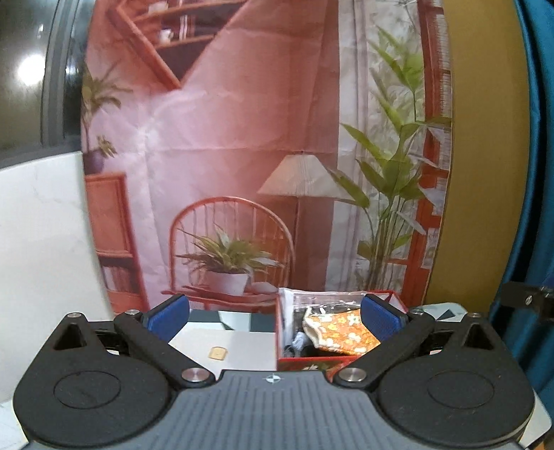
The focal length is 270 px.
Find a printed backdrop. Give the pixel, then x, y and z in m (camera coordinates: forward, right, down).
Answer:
[242,134], at (0.679, -0.091, -0.242)

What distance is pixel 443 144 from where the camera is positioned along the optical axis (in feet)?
2.15

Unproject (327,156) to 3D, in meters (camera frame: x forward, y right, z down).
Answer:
(0.698, 0.139, -0.186)

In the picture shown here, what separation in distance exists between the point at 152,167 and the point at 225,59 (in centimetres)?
37.3

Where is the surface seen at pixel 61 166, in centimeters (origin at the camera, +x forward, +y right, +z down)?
(76.3, -84.3, -23.5)

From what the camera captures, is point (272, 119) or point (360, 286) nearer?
point (272, 119)

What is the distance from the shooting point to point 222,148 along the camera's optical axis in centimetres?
69.2

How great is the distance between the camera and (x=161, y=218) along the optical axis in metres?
0.76

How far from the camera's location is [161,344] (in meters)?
0.07

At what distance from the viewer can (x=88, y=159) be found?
68.7 cm

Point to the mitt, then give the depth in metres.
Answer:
[341,332], 0.490 metres

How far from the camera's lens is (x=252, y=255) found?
797 mm

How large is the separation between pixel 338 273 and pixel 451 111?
63.1 cm

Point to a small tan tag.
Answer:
[217,352]

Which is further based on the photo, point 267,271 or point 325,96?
point 267,271

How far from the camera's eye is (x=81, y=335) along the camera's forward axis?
0.07 metres

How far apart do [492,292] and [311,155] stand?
764mm

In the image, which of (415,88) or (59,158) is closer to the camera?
(415,88)

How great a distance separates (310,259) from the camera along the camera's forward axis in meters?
0.80

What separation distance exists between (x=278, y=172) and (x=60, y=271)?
947 mm
